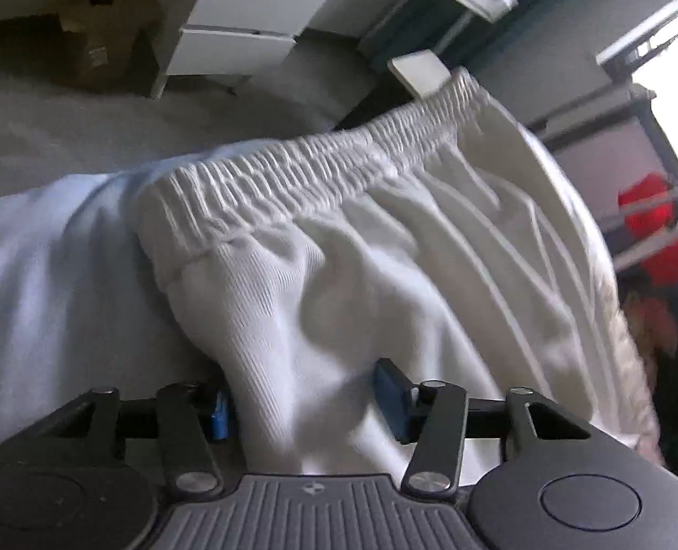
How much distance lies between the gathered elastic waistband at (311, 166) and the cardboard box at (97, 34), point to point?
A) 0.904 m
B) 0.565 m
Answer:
A)
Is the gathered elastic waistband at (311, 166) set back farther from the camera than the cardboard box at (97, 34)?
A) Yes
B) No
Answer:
B)
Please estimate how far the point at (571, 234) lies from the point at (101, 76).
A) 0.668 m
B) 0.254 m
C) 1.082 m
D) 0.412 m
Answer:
C)
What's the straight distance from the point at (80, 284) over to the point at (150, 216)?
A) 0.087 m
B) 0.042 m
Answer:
B)
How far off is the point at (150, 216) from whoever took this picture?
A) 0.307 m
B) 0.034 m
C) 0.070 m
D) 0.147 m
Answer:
D)
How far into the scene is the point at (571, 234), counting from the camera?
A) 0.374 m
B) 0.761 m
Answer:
A)
